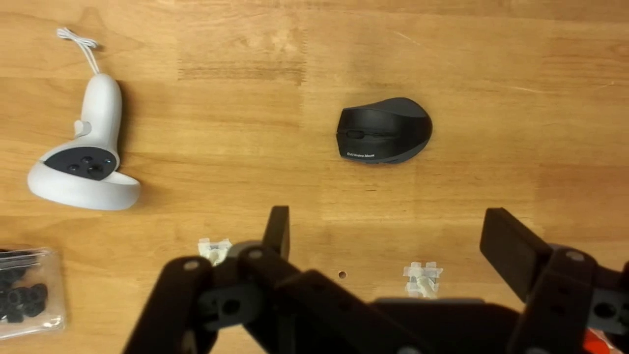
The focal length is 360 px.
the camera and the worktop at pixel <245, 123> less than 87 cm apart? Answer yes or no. Yes.
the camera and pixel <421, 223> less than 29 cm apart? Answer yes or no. No.
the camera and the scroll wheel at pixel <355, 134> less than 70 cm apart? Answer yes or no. Yes.
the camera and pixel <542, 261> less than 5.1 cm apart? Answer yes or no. No.
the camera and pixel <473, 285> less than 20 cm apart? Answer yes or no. No.
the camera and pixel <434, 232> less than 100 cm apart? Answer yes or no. Yes.
